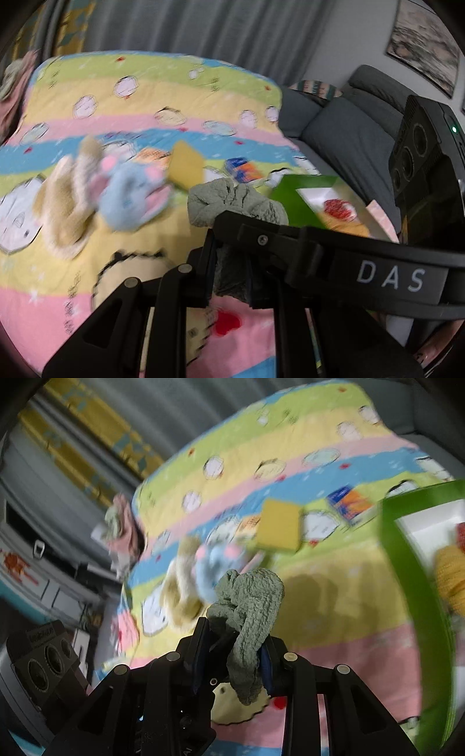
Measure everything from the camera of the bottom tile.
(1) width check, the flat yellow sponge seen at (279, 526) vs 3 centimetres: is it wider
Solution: Yes
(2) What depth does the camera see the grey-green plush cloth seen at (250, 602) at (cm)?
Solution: 10.2 centimetres or so.
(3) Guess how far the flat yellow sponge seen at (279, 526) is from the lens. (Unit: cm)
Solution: Roughly 25.3 centimetres.
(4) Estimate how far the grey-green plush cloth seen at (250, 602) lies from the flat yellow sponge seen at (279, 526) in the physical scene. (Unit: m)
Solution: Roughly 0.185 metres in a straight line.
